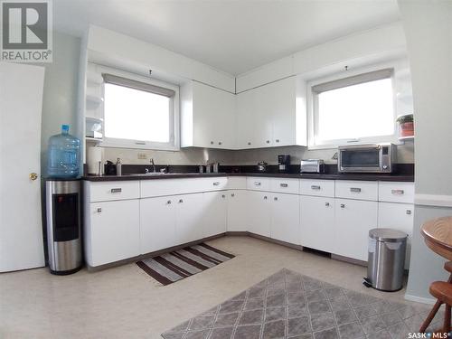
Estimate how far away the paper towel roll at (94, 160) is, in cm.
252.0
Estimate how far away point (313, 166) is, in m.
3.023
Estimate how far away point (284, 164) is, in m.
3.492
